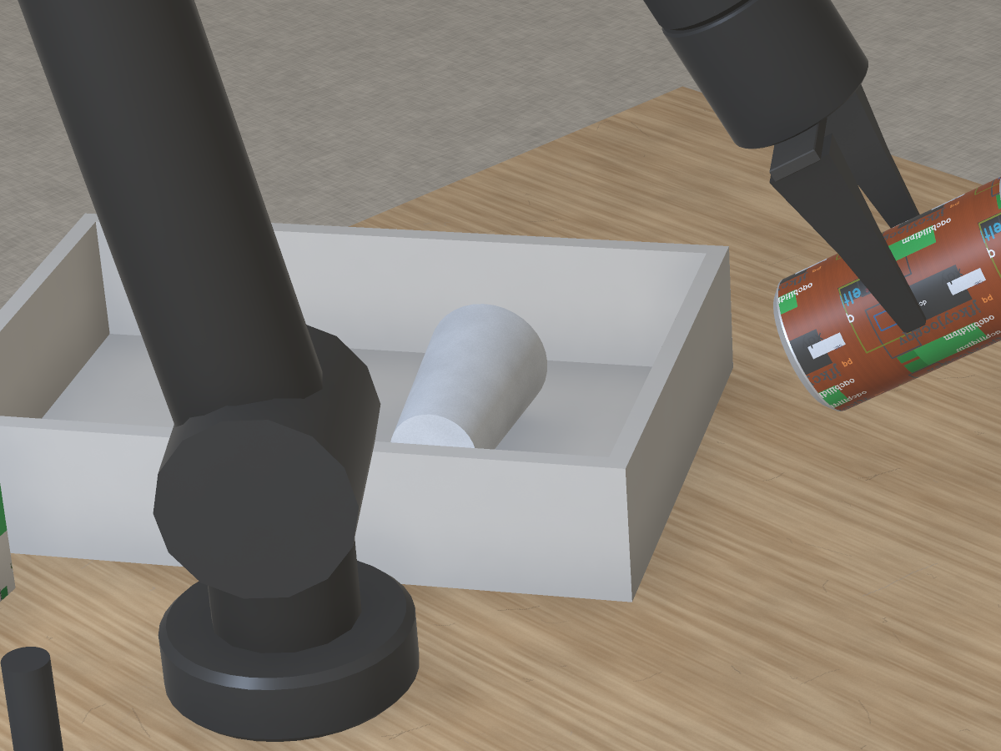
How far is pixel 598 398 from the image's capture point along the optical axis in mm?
1853

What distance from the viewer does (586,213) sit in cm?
208.6

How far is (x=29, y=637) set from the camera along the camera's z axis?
166.6 centimetres

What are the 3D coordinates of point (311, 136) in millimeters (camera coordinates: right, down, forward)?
(-258, -326, 4573)

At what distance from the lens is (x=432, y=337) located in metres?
1.82

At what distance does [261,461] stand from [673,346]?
12.28 inches

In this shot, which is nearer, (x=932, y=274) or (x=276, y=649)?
(x=932, y=274)

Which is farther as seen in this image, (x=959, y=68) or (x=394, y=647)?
(x=959, y=68)

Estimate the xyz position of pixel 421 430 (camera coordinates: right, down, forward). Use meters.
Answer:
(-0.041, 0.029, 1.730)

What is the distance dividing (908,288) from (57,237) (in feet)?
9.71

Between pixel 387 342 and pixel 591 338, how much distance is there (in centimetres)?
12.1

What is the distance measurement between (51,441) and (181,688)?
0.19 meters

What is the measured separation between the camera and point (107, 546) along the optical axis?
5.661ft

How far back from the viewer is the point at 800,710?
1562mm

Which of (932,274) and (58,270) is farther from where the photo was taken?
(58,270)

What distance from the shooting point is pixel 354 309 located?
191.6cm

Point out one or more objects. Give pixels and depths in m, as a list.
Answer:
- cup (473,380): 1.755 m

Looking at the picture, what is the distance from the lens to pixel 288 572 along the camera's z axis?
1.53 m
